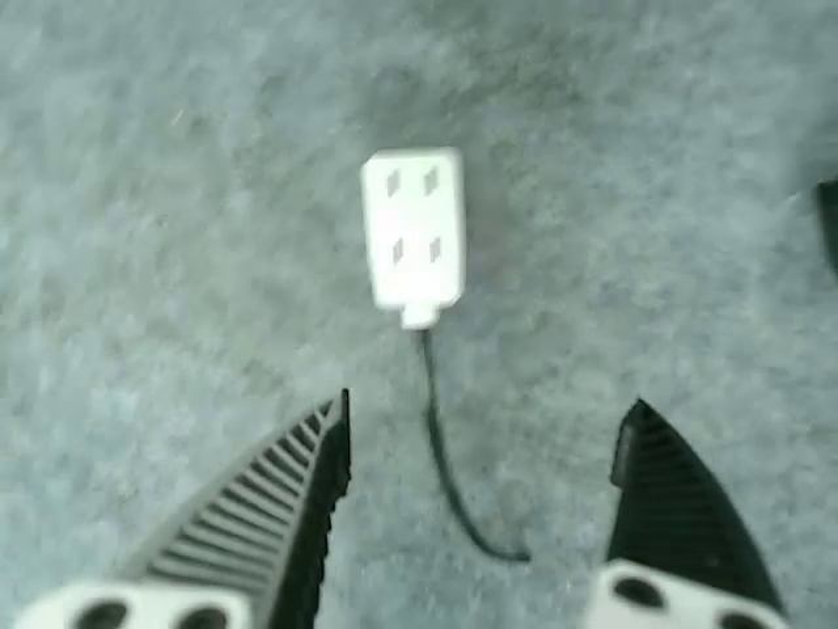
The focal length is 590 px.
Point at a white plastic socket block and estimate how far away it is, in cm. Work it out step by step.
Location: (414, 282)
Edges: (367, 241), (464, 236)
Span in pixels = √((464 − 367)² + (241 − 236)²) = 97 px
Physical span ≈ 3.0 cm
Distance = focal length × physical span ÷ span in pixels = 590 × 3.0 ÷ 97 = 18.2 cm
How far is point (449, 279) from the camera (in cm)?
19.0
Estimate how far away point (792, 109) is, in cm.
17.2
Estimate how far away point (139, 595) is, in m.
0.07
